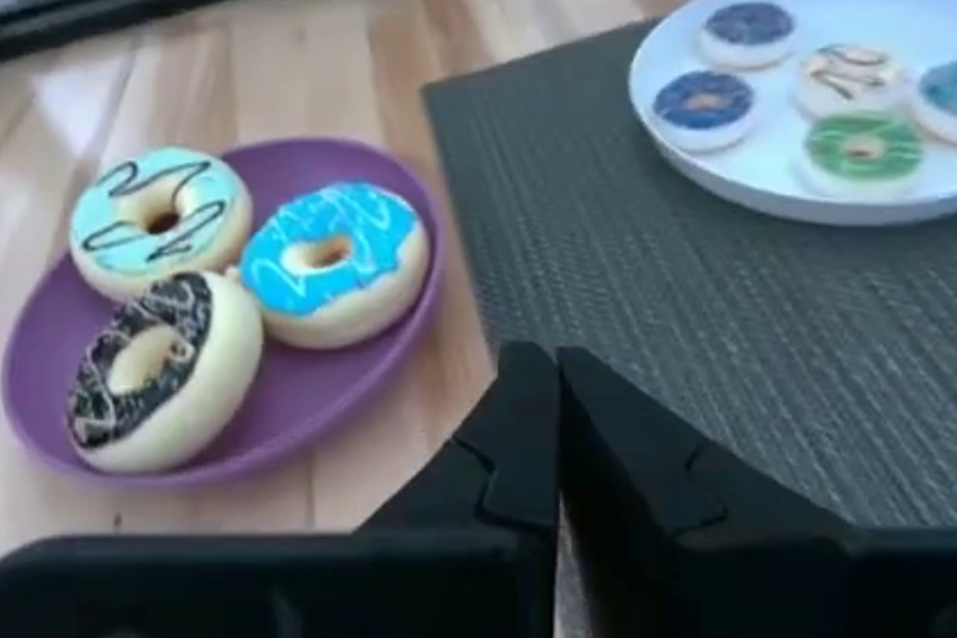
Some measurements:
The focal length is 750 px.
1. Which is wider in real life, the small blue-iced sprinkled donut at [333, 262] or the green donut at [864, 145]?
the small blue-iced sprinkled donut
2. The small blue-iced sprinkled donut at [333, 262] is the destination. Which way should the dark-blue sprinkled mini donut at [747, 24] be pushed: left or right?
left
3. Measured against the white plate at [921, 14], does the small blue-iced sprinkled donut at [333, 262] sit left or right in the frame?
left
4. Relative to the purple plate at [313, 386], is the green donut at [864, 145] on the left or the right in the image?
right
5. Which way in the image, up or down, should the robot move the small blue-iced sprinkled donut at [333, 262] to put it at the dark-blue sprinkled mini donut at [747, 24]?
up
